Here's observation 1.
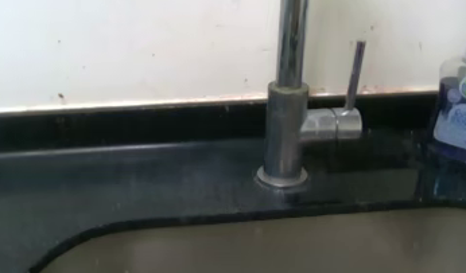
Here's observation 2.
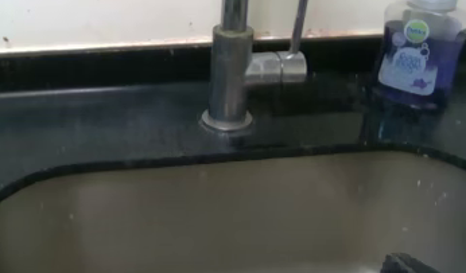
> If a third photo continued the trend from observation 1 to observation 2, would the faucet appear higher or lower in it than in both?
higher
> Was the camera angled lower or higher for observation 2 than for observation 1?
lower
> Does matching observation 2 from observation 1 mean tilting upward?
no
